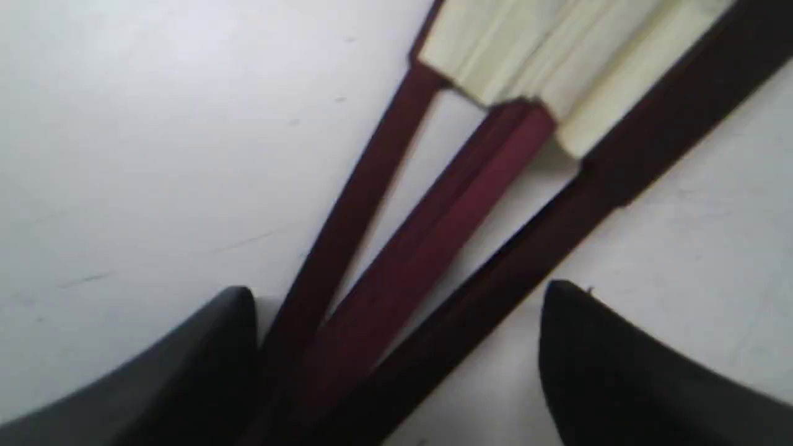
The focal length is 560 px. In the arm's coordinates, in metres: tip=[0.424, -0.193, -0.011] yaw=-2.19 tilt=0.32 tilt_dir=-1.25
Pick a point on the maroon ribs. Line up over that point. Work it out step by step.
Maroon ribs: at (433, 236)
Going straight down, the gripper lands at: (388, 310)
Gap right in the image ≈ 0.011 m
Gap up in the image ≈ 0.018 m
Image right, in the arm's axes = (cos(yaw), sin(yaw)) = (cos(-2.19), sin(-2.19)) = (-0.580, -0.814)
Image up, in the arm's axes = (-sin(yaw), cos(yaw)) = (0.814, -0.580)
Move = gap right × image right + gap up × image up = 0.011 × (-0.580, -0.814) + 0.018 × (0.814, -0.580) = (0.008, -0.019) m
Goal = tip + move = (0.424, -0.193) + (0.008, -0.019) = (0.432, -0.212) m
Length of the move = √(0.008² + (-0.019)²) = 0.021 m
Lined up to begin with (within 0.02 m)? 0.021 ≥ 0.02, so no
